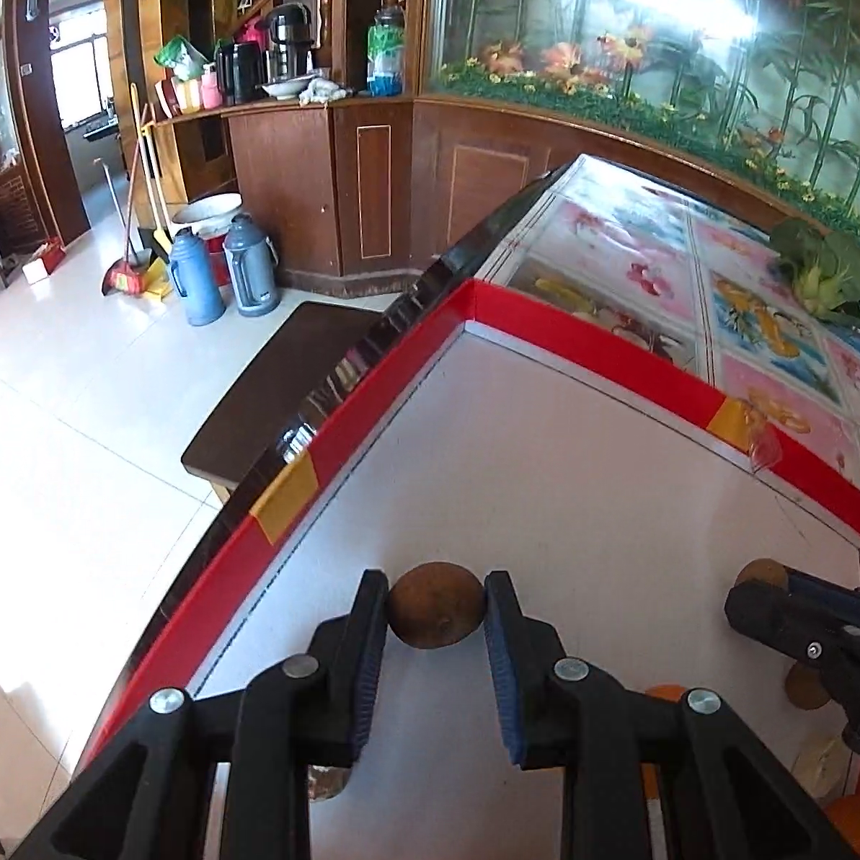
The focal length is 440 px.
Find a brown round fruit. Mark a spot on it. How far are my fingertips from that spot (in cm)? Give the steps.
Where the fingertips would meet: at (432, 590), depth: about 13.1 cm
Brown round fruit: at (435, 605), depth: about 10.5 cm
Forward = object depth - fingertip depth = 10.5 - 13.1 = -2.6 cm
Right of the fingertips: about 0.1 cm
Down from the fingertips: about -0.3 cm
Distance = sqrt(forward^2 + right^2 + down^2) = sqrt((-2.6)^2 + 0.1^2 + (-0.3)^2) = 2.6 cm
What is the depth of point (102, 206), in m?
2.142
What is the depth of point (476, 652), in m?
0.116
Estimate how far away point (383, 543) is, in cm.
13.2
